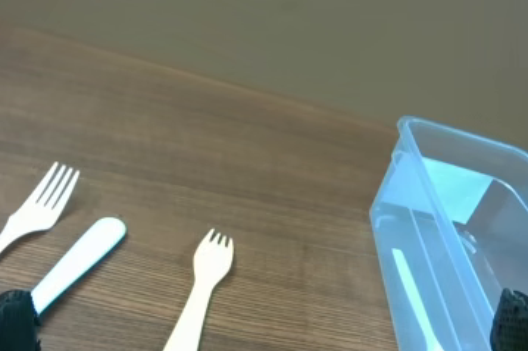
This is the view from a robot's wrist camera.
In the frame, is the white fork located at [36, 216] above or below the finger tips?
above
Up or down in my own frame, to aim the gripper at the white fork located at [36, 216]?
down
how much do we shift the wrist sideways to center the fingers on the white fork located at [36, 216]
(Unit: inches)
left by 6.3
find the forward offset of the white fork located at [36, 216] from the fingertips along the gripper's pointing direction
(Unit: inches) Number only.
8.0
